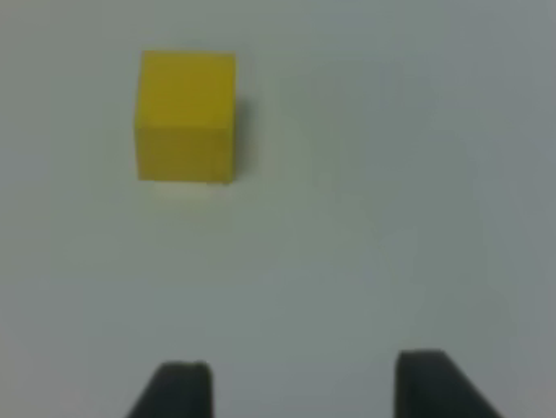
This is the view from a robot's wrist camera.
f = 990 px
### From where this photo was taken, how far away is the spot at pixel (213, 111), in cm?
39.4

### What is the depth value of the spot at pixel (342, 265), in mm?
403

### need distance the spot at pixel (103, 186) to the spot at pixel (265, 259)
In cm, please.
7.6

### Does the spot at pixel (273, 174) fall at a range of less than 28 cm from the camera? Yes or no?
no

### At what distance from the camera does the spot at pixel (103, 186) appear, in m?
0.416

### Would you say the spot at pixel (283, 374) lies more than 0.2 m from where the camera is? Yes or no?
yes

